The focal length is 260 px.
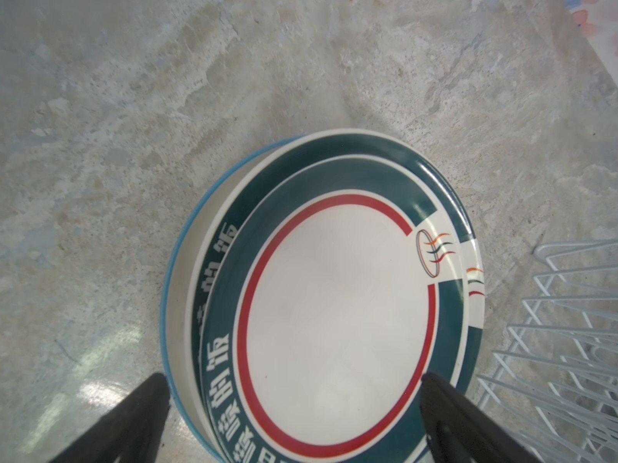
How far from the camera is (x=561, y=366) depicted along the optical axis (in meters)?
0.283

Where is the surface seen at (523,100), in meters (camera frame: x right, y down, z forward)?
(0.216, -0.124, 0.277)

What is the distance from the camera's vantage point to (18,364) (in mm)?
120

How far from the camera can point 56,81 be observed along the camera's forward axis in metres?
0.129

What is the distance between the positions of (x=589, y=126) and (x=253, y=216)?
41.8 centimetres

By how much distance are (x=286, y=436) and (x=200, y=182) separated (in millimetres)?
144

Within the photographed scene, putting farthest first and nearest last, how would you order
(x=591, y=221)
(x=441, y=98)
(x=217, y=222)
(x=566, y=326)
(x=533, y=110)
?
(x=591, y=221) → (x=566, y=326) → (x=533, y=110) → (x=441, y=98) → (x=217, y=222)

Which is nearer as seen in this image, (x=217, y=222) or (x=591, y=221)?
(x=217, y=222)

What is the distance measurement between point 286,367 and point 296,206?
87 millimetres

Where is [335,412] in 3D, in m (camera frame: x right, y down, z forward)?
(0.016, 0.104, 0.158)

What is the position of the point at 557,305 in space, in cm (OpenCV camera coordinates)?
(27.1, 7.6, 29.7)

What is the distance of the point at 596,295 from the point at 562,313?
0.059 meters

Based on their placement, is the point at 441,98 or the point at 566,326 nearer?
the point at 441,98

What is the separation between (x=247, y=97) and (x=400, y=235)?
5.22 inches

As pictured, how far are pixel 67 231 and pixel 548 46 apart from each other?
45.2cm

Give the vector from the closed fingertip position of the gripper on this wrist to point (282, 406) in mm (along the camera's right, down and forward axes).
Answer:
(-9, 39, 50)

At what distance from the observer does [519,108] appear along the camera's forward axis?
0.899 ft

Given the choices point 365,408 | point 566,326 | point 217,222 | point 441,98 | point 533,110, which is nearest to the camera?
point 217,222

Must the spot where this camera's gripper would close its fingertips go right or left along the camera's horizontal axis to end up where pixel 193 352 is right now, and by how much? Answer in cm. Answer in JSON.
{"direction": "left", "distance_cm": 4.7}

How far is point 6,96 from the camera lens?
0.121 m

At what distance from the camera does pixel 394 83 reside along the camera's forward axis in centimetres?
21.4

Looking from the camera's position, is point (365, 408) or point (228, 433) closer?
point (228, 433)

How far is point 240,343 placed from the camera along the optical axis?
0.429ft

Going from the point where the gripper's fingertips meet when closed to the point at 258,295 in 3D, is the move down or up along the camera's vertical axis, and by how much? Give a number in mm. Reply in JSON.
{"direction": "up", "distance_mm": 21}

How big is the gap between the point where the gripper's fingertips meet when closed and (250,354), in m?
0.050

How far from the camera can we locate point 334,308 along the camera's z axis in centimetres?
16.8

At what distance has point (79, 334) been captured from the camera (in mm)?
130
